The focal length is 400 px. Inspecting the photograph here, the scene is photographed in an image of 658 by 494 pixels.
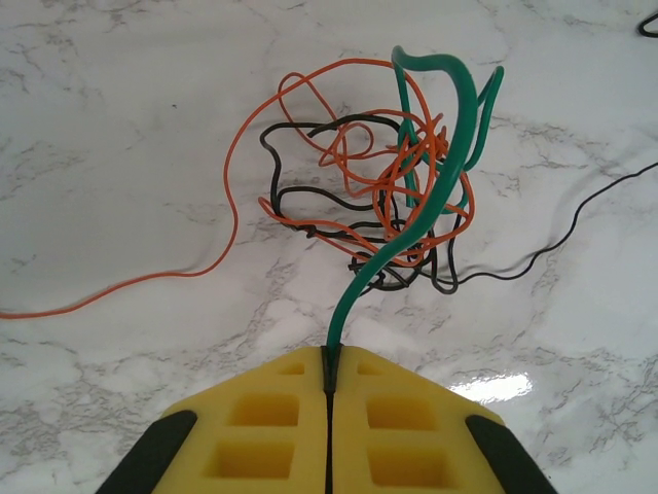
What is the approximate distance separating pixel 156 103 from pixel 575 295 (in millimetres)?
282

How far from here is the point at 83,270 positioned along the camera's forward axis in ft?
0.72

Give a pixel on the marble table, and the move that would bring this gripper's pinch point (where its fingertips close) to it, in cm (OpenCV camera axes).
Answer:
[124, 124], offset (-11.6, -9.9, 13.0)

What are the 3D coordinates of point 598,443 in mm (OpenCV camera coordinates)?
(172, 125, 252)

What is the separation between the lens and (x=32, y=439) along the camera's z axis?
211 mm

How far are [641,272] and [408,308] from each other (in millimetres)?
161

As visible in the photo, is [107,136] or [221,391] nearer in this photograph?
[221,391]

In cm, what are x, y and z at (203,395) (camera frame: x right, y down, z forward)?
(-2.2, 2.6, 7.0)

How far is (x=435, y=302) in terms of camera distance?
24.3 cm

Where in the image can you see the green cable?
(416, 232)

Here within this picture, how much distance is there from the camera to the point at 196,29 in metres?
0.23

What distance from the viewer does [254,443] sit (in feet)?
0.19

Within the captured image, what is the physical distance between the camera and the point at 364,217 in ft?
0.79

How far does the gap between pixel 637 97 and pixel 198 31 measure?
28.8cm

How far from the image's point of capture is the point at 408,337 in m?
0.24

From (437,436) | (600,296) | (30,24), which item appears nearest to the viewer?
(437,436)

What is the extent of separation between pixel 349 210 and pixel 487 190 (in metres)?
0.09

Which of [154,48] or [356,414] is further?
[154,48]

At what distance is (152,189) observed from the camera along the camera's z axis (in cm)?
22.5
